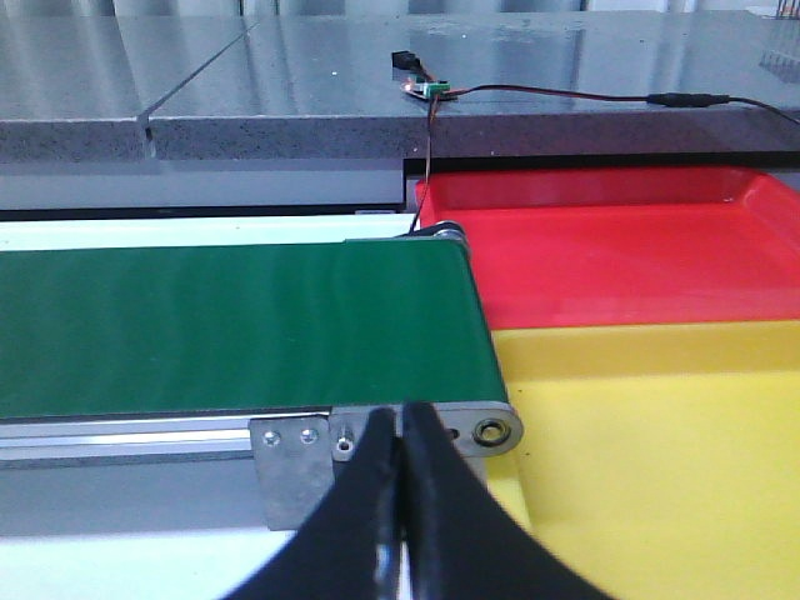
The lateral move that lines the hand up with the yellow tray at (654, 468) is 5.0 in to the right.
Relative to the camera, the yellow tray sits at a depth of 12.5 in.
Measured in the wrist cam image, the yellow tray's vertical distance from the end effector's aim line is 5.0 in down.
